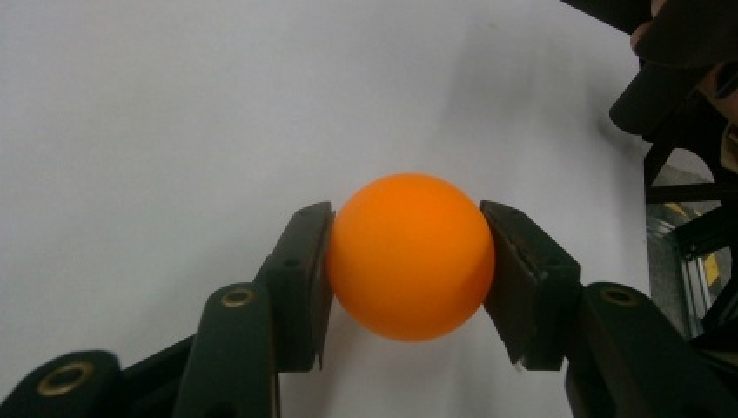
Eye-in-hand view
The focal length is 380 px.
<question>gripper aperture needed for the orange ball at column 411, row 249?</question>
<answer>3.3 centimeters</answer>
